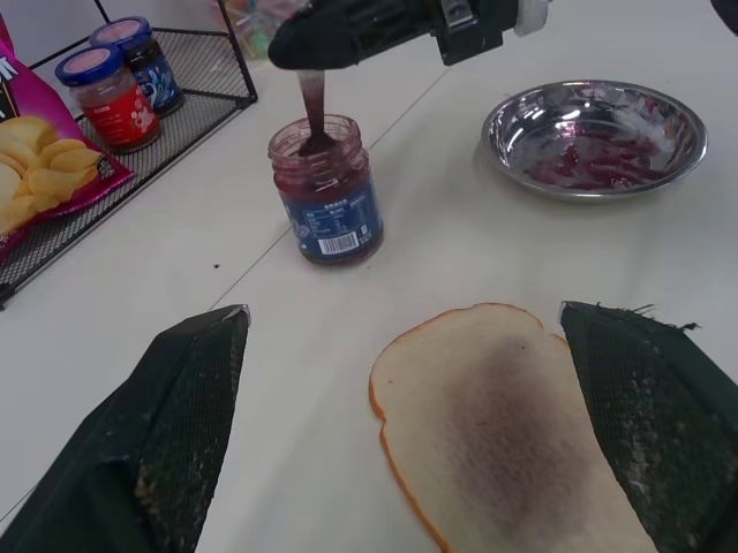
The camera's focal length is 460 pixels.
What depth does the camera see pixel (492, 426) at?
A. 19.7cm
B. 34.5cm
A
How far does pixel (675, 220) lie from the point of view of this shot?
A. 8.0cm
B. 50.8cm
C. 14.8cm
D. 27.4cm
D
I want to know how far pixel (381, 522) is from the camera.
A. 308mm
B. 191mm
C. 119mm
B
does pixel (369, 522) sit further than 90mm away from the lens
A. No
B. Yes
B
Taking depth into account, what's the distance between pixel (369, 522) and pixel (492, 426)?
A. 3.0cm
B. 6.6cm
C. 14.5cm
B
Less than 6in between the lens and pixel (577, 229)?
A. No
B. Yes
A
